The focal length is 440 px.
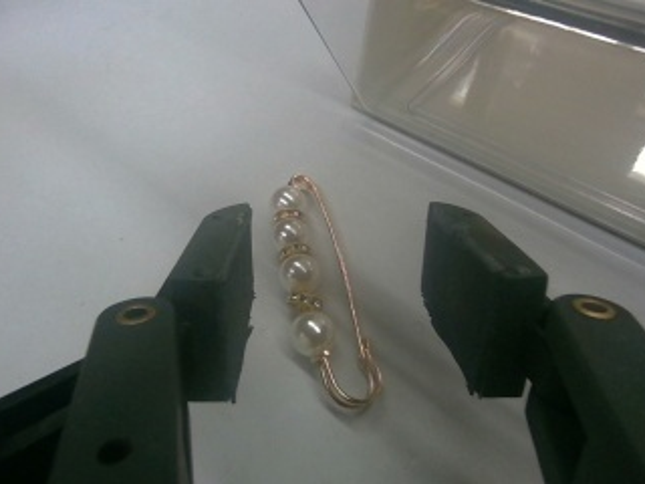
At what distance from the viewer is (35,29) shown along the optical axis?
216 millimetres

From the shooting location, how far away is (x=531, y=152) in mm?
154

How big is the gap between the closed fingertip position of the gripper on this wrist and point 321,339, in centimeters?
2.1

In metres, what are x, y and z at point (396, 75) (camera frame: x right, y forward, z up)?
(0.029, 0.175, 0.066)

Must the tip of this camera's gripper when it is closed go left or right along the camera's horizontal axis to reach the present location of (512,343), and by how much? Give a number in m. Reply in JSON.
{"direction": "right", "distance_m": 0.027}

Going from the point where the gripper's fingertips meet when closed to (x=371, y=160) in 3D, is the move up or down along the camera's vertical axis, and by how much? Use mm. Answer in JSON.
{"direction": "up", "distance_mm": 35}

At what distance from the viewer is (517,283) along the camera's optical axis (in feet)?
0.24

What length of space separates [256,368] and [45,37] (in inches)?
8.07

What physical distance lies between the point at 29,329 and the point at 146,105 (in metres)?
0.10

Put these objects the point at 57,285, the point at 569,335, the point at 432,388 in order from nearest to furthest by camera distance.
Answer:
the point at 569,335
the point at 432,388
the point at 57,285

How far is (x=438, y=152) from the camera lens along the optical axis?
158 mm

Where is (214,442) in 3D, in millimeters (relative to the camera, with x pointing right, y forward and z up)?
(-27, 107, -49)

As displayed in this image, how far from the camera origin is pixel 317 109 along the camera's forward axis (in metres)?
0.17

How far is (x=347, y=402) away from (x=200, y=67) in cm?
15.5

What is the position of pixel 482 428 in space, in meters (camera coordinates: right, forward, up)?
(0.039, 0.107, -0.045)

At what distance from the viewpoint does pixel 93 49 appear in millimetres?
204

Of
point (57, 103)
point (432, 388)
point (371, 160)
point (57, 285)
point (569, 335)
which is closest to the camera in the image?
point (569, 335)

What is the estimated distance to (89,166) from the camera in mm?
161

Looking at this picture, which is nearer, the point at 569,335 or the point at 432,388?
the point at 569,335

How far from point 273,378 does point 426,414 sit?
40mm

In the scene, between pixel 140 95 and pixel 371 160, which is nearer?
pixel 371 160

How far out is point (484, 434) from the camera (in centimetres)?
10.7

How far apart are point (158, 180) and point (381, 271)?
0.283 feet

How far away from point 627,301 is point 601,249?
1.7 centimetres

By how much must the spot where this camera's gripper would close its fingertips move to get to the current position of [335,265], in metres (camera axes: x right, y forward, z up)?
(-0.001, 0.020, -0.001)

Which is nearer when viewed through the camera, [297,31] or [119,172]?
[119,172]

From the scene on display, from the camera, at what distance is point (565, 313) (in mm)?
70
